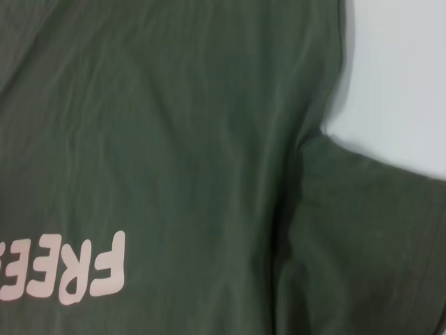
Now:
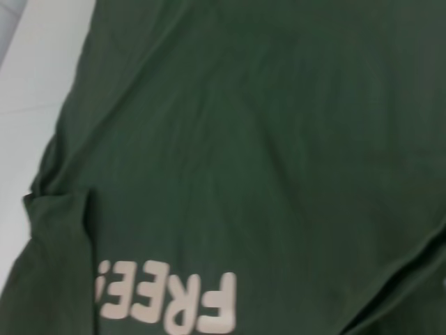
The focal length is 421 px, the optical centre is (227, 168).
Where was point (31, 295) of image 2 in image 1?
out of view
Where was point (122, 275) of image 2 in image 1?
[19, 254]
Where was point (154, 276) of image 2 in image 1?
[48, 250]
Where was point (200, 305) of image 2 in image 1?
[92, 269]
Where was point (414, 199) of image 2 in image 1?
[283, 126]
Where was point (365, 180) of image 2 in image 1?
[240, 116]
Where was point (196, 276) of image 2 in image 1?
[88, 241]
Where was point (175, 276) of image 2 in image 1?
[67, 245]
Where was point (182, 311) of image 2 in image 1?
[75, 279]
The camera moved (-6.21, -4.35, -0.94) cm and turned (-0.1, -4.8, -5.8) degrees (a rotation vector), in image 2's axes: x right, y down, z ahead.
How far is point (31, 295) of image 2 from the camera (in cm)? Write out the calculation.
Match in image 1: out of view, so can't triangulate
Estimated depth ≈ 46.1 cm
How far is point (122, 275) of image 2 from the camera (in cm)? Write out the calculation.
Match in image 1: (19, 254)
Lens distortion: small
With the camera's turn undone = (19, 254) rotated by (0.1, 4.8, 5.8) degrees = (54, 231)
Disparity in x = 54 - 122 = -68 px
Pixels from centre = 54 - 227 = -173 px
Depth = (focal length · move right - pixels from centre · move ahead) / disparity = (421 · (-6.21) - (-173) · (-0.94)) / (-68) = (-2614.41 - 162.62) / (-68) = -2777.03 / (-68) = 40.8 cm
